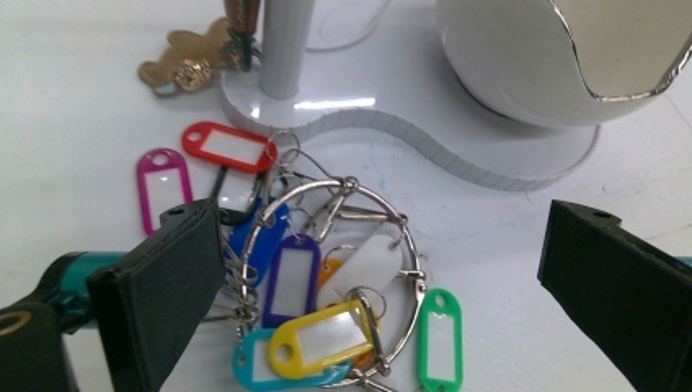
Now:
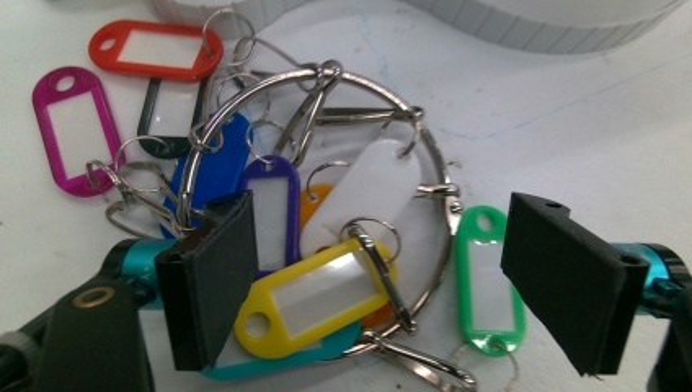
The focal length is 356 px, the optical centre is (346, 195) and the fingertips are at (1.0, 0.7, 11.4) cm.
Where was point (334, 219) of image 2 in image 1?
[341, 285]
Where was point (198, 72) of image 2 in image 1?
[258, 169]
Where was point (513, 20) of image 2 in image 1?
[469, 165]
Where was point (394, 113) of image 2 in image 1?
[388, 217]
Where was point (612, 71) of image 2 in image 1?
[531, 206]
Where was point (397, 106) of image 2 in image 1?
[390, 213]
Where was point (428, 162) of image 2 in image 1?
[406, 253]
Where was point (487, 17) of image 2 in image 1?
[453, 160]
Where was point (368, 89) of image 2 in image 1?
[372, 198]
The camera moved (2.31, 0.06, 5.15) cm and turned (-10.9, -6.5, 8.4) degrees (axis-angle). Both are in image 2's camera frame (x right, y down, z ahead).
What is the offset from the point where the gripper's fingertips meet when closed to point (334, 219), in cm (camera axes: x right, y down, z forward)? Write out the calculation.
In image 1: (341, 285)
Lens distortion: small
Corrected for the turn = (341, 285) rotated by (10.9, 6.5, -8.4) degrees = (389, 213)
Shift in x = 389 - 334 = 55 px
Pixels from centre = 389 - 346 = 43 px
Depth = (focal length × move right - pixels from centre × move ahead) / shift = (356 × 2.31 - 43 × 5.15) / 55 = (822.36 - 221.45) / 55 = 600.91 / 55 = 10.9 cm
Right of the camera = (x - centre x) × depth / focal length = (334 - 346) × 10.9 / 356 = -0.4 cm
Down from the camera = (y - centre y) × depth / focal length = (219 - 195) × 10.9 / 356 = 0.7 cm
Offset = (right, down, depth) - fingertips = (-0.4, 0.7, 10.9) - (1.0, 0.7, 11.4) = (-1.4, 0.0, -0.5) cm
Would the fingertips close on that exact spot? yes
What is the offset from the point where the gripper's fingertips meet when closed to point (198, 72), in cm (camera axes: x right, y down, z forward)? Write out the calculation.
In image 1: (258, 169)
Lens distortion: small
Corrected for the turn = (258, 169) rotated by (10.9, 6.5, -8.4) degrees = (290, 111)
Shift in x = 290 - 198 = 92 px
Pixels from centre = 290 - 346 = -56 px
Depth = (focal length × move right - pixels from centre × move ahead) / shift = (356 × 2.31 - (-56) × 5.15) / 92 = (822.36 - (-288.4)) / 92 = 1110.76 / 92 = 12.1 cm
Right of the camera = (x - centre x) × depth / focal length = (198 - 346) × 12.1 / 356 = -5.0 cm
Down from the camera = (y - centre y) × depth / focal length = (72 - 195) × 12.1 / 356 = -4.2 cm
Offset = (right, down, depth) - fingertips = (-5.0, -4.2, 12.1) - (1.0, 0.7, 11.4) = (-6.0, -4.9, 0.7) cm
Would the fingertips close on that exact spot? no
